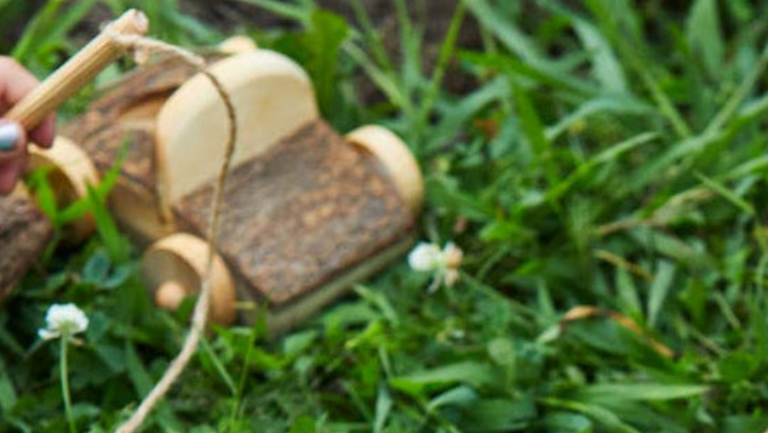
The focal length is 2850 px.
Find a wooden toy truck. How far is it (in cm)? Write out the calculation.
Pixel: (267, 190)
Endpoints: (77, 120), (407, 245)
Apparent size = √((407 − 77)² + (245 − 120)²) = 353 px
Actual size ≈ 14.7 cm
Depth = focal length × actual size / apparent size = 2850 × 14.7 / 353 = 118.7 cm
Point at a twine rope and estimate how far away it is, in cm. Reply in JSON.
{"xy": [193, 329], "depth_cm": 111.6}
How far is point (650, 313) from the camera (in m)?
1.17
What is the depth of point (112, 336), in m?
1.16
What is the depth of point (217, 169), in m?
1.18
